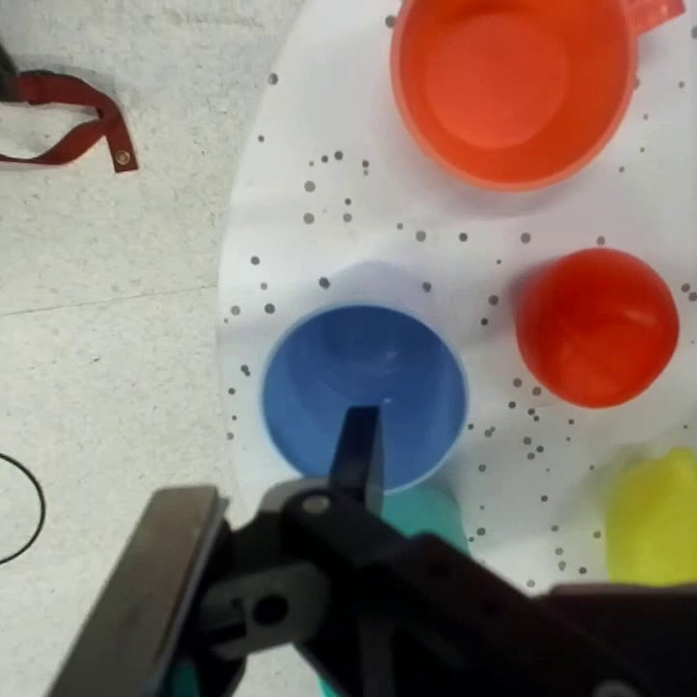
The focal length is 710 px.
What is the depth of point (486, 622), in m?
0.081
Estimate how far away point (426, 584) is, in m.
0.087
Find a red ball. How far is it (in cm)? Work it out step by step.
Pixel: (598, 328)
Opposite edges: (520, 354), (673, 303)
Span in pixels = √((673 − 520)² + (354 − 303)²) = 161 px
Physical span ≈ 4.5 cm
Depth = focal length × physical span / span in pixels = 710 × 4.5 / 161 = 19.8 cm
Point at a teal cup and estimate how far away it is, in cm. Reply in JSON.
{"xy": [429, 514], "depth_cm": 22.2}
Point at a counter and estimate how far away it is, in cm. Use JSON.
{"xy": [571, 217], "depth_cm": 21.6}
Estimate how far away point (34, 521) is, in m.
0.873
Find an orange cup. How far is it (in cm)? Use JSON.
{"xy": [509, 93], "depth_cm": 20.4}
